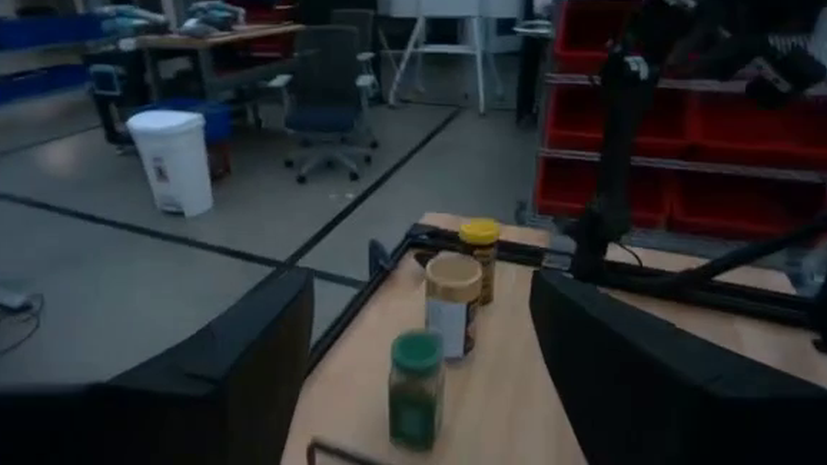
Q1. Does shifting the gripper leftward increase its distance from the white label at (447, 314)? True or false?
A1. true

Q2. Could you work out how the green-lidded jar at (415, 377) must move to reach the white label at (447, 314), in terms of the camera's left/right, up/down and forward/back?
A2. 3.9 cm to the right, then 3.0 cm up, then 9.9 cm forward

